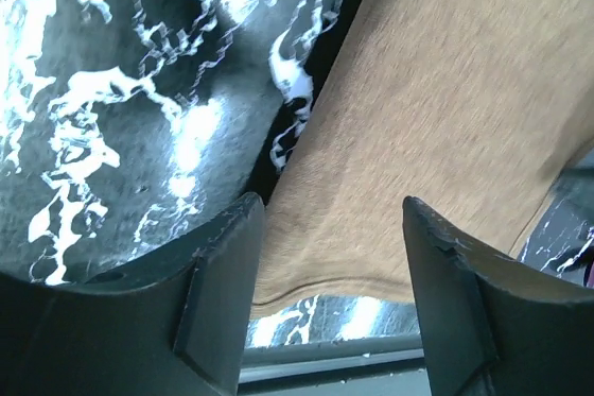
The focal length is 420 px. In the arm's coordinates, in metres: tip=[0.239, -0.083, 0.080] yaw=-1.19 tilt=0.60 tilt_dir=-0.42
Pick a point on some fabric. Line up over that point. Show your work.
Fabric: pixel (486, 66)
Spot straight below the gripper: (275, 131)
Error right in the picture ≈ 0.127 m
Error up in the picture ≈ 0.020 m
Picture right, in the arm's axes = (cos(yaw), sin(yaw)) = (cos(-1.19), sin(-1.19)) = (0.372, -0.928)
Picture up, in the arm's axes = (-sin(yaw), cos(yaw)) = (0.928, 0.372)
Move = error right × picture right + error up × picture up = 0.127 × (0.372, -0.928) + 0.020 × (0.928, 0.372) = (0.066, -0.110) m
Goal = tip + move = (0.239, -0.083) + (0.066, -0.110) = (0.305, -0.193) m
Length of the move = √(0.066² + (-0.110)²) = 0.128 m
Lined up before the move (within 0.02 m)? 0.128 ≥ 0.02, so no
